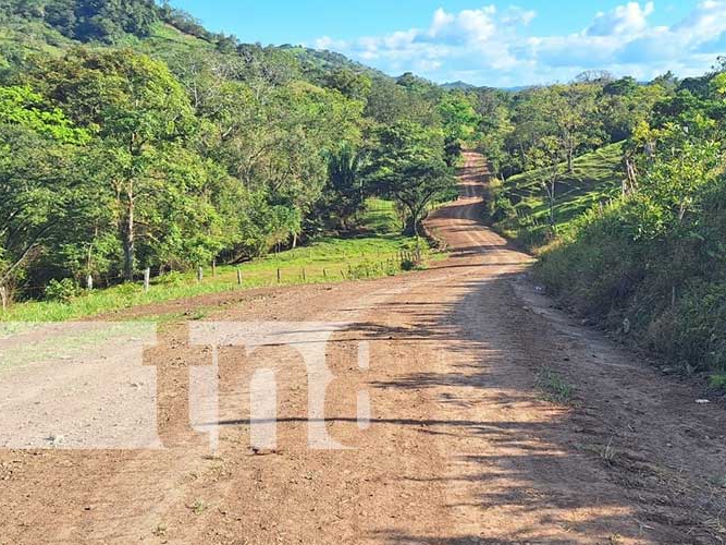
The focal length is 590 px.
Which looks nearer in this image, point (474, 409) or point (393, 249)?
point (474, 409)

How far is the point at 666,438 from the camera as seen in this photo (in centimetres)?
548

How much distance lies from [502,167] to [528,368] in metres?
59.1

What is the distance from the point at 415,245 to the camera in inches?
1591

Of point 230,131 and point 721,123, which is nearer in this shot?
point 721,123

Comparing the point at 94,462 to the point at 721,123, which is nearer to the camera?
the point at 94,462

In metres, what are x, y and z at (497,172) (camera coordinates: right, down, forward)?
(14.77, -10.90, 64.72)

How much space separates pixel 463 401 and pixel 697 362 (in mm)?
3745

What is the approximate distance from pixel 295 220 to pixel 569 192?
71.7 feet

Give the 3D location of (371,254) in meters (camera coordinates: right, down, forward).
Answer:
(0.58, -1.20, 39.32)

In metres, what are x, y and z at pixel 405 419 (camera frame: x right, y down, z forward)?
(0.41, 1.40, 5.65)

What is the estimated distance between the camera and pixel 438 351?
8.42 metres

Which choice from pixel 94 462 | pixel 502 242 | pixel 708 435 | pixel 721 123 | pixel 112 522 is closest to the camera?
pixel 112 522

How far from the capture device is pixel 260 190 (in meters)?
41.9

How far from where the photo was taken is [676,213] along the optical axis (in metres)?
10.8

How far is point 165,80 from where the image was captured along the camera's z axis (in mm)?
41267

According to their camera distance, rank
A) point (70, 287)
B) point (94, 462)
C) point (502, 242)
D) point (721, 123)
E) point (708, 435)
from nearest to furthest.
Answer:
point (94, 462) < point (708, 435) < point (70, 287) < point (721, 123) < point (502, 242)

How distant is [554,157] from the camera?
5058 centimetres

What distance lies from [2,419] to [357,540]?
421cm

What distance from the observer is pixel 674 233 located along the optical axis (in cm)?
1033

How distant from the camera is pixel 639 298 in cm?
1049

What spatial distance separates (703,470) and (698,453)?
15.9 inches

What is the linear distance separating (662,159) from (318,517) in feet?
39.1
